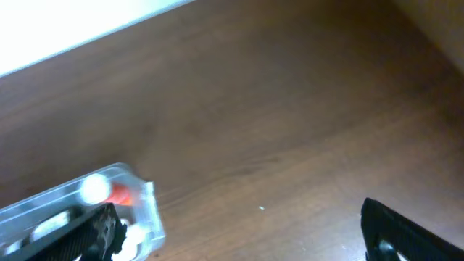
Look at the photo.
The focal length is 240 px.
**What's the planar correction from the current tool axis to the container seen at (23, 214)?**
Move the gripper 31.4cm left and 19.3cm down.

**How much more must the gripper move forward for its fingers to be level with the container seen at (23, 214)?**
19.3cm in the pointing direction.

